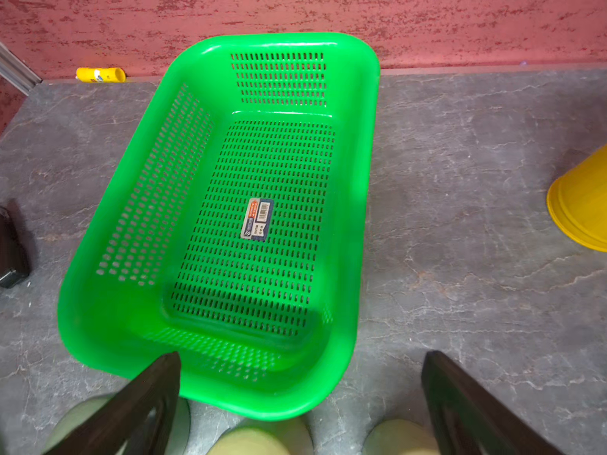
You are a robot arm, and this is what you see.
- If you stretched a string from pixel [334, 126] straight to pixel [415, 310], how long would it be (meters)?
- Looks like 0.253 m.
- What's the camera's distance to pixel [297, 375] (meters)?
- Close to 0.196 m.
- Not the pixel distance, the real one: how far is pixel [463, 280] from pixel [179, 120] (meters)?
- It comes to 0.387 m.
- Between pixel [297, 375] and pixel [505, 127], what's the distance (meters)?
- My estimate is 0.387 m.
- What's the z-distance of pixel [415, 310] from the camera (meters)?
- Close to 0.278 m.
